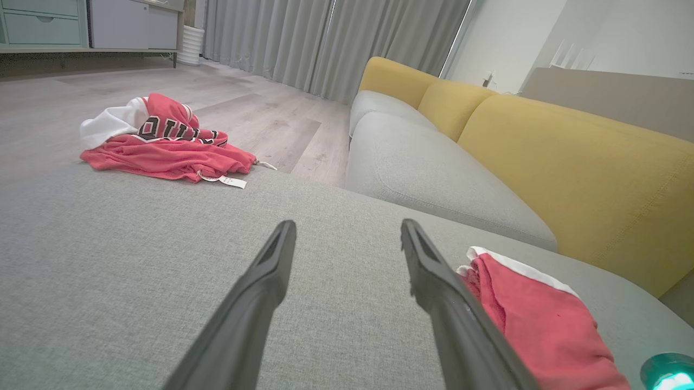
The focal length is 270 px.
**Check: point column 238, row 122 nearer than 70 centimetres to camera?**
No.

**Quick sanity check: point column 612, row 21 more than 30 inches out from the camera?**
Yes.

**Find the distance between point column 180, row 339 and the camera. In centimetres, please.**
Looking through the camera, point column 180, row 339 is about 17.7 centimetres away.

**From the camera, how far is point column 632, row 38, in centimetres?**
Point column 632, row 38 lies at roughly 126.3 centimetres from the camera.

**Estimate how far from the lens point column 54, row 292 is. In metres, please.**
Relative to the camera, point column 54, row 292 sits at a depth of 0.176 metres.

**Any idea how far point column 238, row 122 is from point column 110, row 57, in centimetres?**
The actual distance between point column 238, row 122 and point column 110, row 57 is close to 152.1 centimetres.

